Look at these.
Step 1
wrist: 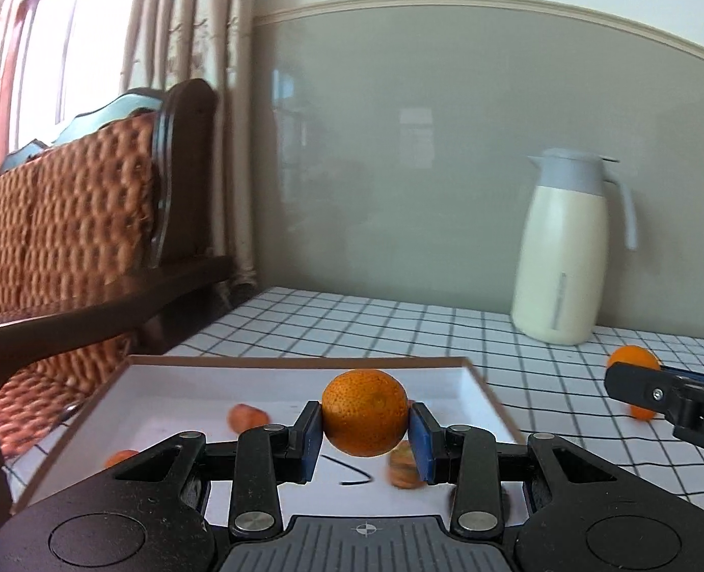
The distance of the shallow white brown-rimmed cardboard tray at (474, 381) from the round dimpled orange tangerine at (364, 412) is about 21.6 centimeters.
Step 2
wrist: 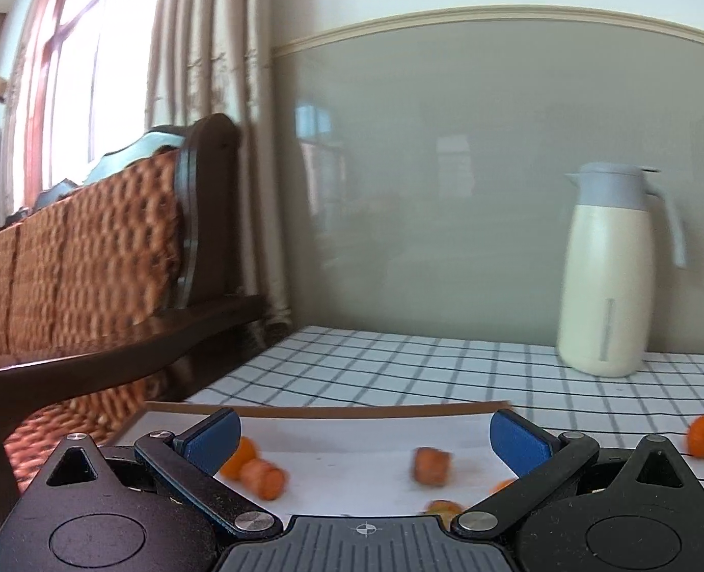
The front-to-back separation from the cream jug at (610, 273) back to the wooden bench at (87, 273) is 29.4 centimeters.
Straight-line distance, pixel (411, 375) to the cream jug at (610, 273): 28.4 centimeters.
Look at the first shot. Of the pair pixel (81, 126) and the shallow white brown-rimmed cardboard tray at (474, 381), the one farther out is pixel (81, 126).
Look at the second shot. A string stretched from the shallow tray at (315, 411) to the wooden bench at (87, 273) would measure 67.1 centimeters.
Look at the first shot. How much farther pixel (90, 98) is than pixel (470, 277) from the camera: 28.2 centimeters.
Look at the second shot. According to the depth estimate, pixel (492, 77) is 52.4 centimeters from the camera.
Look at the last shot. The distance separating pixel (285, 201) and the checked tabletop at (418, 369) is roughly 41.6 centimeters.
